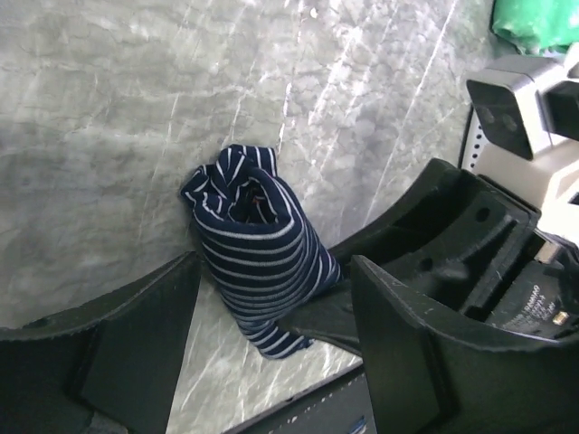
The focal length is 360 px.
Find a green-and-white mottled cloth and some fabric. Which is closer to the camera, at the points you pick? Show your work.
Green-and-white mottled cloth: at (539, 26), depth ~ 40.6 cm
Fabric: at (270, 264), depth ~ 15.0 cm
Compare the depths: 15.0 < 40.6
Answer: fabric
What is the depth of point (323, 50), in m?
0.210
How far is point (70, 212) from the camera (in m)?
0.129
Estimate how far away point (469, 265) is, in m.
0.156
